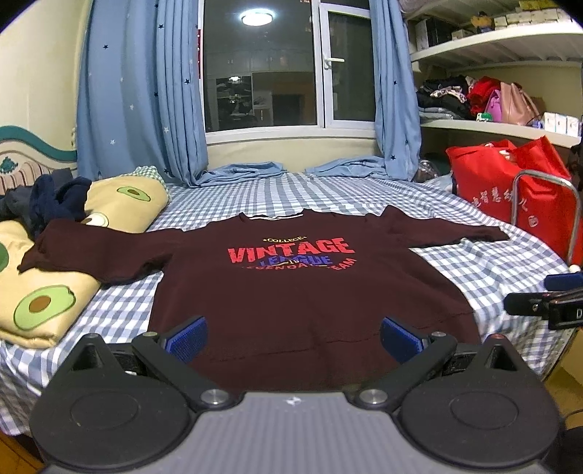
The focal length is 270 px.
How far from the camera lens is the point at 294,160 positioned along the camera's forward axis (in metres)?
1.690

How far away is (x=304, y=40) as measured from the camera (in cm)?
144.9

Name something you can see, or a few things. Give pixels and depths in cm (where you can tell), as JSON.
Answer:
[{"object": "red bag", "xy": [517, 189], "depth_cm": 63.2}, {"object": "yellow avocado-print quilt", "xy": [44, 292]}, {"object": "dark maroon sweater", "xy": [292, 292], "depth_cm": 43.8}, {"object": "blue-and-white checked bed", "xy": [474, 270], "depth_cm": 49.4}]

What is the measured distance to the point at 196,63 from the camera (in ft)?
3.987

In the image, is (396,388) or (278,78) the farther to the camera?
(278,78)

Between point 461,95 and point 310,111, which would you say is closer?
point 461,95

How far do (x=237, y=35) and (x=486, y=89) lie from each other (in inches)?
63.11

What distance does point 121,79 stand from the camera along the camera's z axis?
1173 millimetres

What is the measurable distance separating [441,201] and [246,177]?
105.9 cm

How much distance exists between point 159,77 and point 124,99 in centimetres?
30.3

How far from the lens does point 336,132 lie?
1654 millimetres

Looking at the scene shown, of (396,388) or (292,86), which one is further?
(292,86)

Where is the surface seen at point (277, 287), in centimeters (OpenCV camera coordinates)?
(-3.0, 5.8, 44.9)

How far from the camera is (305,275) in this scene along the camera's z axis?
0.484 metres

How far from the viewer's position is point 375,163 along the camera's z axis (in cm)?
156.0

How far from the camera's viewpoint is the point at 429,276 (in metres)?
0.445

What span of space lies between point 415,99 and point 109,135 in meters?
1.939

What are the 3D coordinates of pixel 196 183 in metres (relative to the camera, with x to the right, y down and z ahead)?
(-0.571, -0.399, 1.439)
